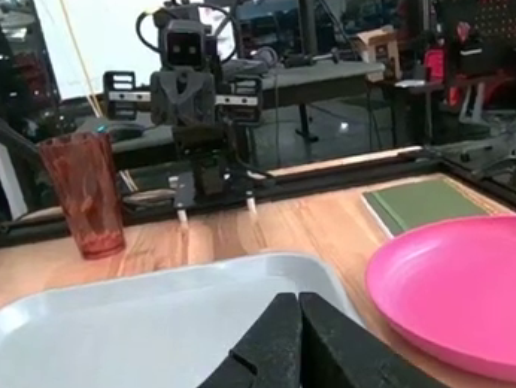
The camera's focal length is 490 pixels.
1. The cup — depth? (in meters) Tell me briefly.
Around 0.590 m.
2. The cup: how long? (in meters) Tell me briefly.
Best guess, 0.161 m.
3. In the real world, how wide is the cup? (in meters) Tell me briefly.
I'd put it at 0.070 m.
